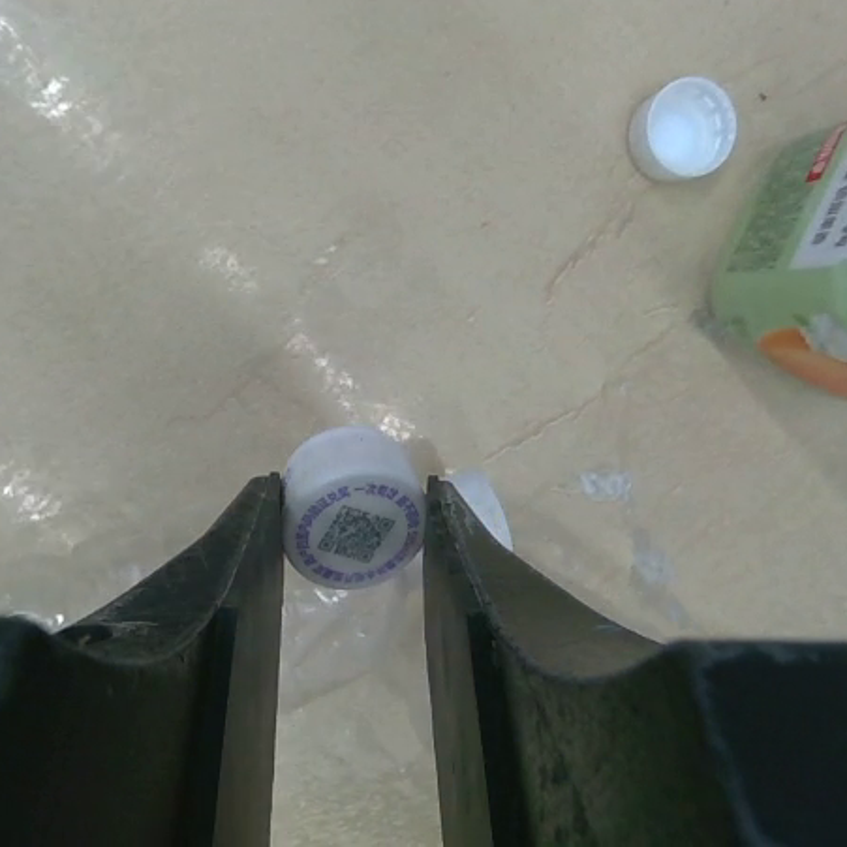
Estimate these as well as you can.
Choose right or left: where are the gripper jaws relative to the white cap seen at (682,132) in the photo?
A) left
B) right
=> A
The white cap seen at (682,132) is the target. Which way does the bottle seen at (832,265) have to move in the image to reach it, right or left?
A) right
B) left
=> B
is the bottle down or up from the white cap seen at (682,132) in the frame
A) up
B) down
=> B
